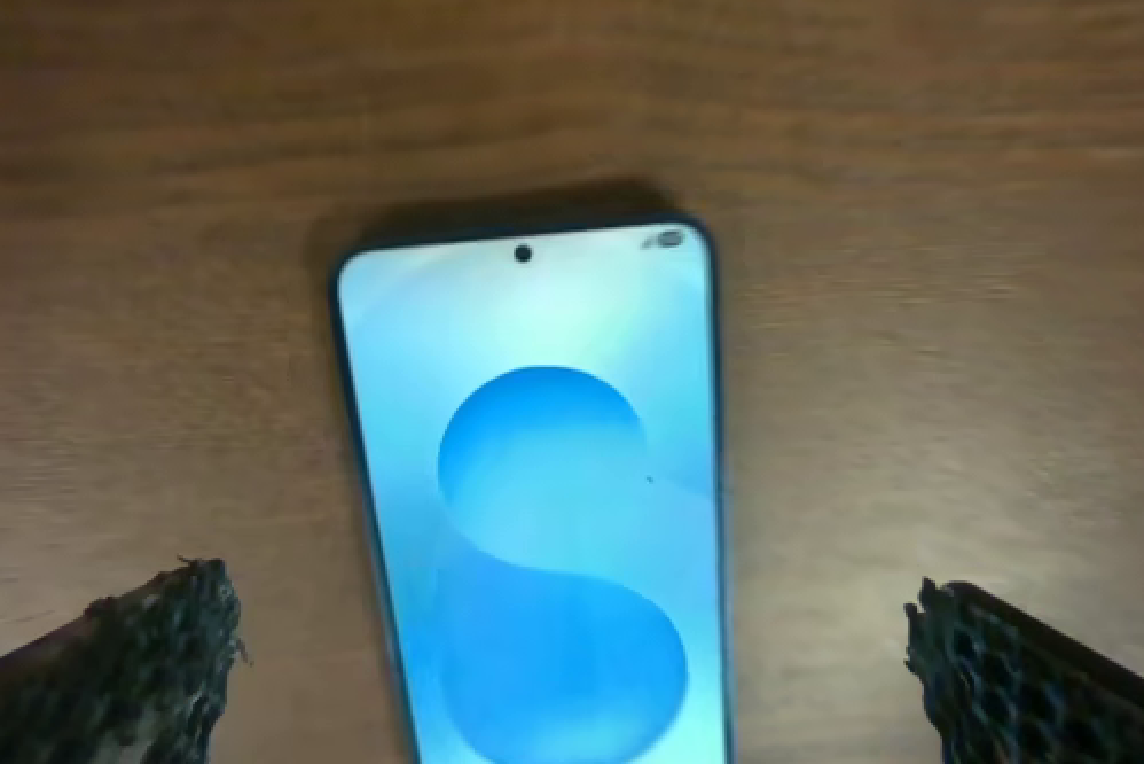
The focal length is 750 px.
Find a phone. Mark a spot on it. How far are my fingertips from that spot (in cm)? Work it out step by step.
Where the fingertips would meet: pixel (580, 615), depth ≈ 9.5 cm
Phone: pixel (528, 347), depth ≈ 14.7 cm
Ahead = object depth − fingertip depth = 14.7 − 9.5 = 5.2 cm
Right of the fingertips ≈ -1.1 cm
Down from the fingertips ≈ -3.5 cm
Distance = √(ahead² + right² + down²) = √(5.2² + (-1.1)² + (-3.5)²) = 6.4 cm
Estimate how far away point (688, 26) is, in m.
0.144
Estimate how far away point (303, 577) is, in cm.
16.4
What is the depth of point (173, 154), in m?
0.140
